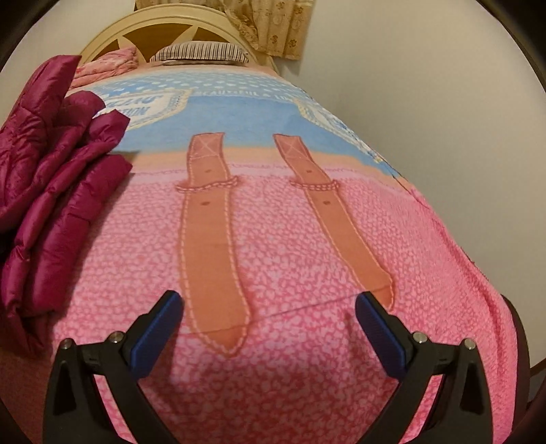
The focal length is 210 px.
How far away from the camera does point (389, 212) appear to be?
0.220m

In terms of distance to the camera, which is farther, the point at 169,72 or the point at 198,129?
the point at 169,72

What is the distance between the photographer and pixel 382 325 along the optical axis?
0.075m

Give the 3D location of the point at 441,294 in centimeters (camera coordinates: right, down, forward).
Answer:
(17.7, 6.3, 15.2)

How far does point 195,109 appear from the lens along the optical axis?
1.075ft

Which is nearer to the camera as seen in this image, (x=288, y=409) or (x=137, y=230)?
(x=288, y=409)

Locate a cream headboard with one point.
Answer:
(163, 30)

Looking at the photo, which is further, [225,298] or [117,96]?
[117,96]

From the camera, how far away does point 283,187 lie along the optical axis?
20.6cm

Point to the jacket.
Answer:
[44, 178]

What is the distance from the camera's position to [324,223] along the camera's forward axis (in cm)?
18.1

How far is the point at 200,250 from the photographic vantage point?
138 mm

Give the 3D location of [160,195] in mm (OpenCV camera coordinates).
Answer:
(-98, -34, 170)

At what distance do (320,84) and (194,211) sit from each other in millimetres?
1876

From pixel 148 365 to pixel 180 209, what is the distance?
0.409ft

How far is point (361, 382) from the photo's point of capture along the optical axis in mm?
93

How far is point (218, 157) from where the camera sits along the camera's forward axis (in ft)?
0.734

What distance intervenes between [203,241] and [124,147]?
0.205m

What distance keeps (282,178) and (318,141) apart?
0.498 ft
